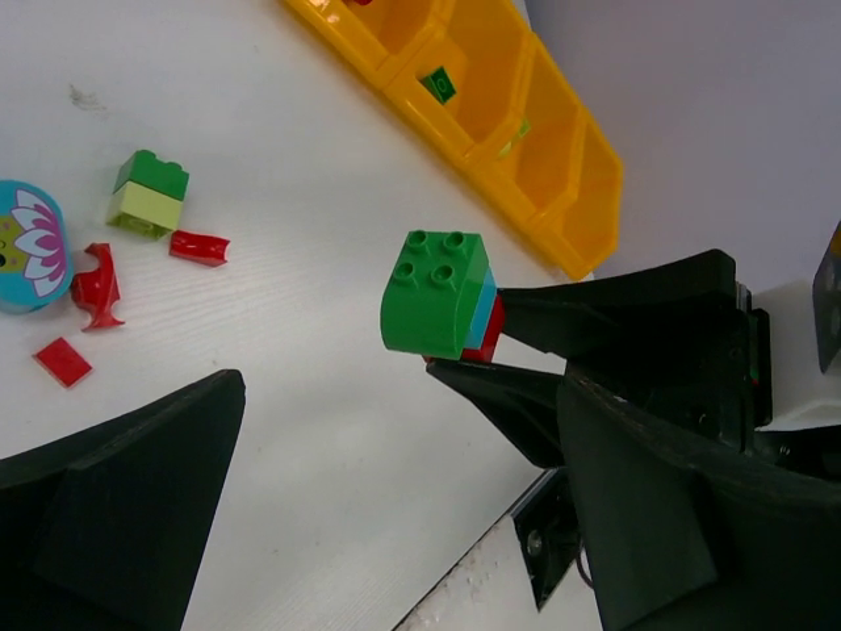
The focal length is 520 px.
Were the red lego near x=203, y=249 dragged directly away from the gripper, would it drift right or left in this view?
Left
If you stuck a marker halfway between the red lego near x=203, y=249 and the dark green lego near x=439, y=84, which side of the marker would the dark green lego near x=439, y=84 be on, left or right?
Right
If the camera fired its flash, would the dark green lego near x=439, y=84 catch less of that light than the red lego near x=203, y=249?
Yes
If the red lego near x=203, y=249 is ranked as less distant from the camera than the dark green lego near x=439, y=84, is that ranking correct or wrong?
Correct
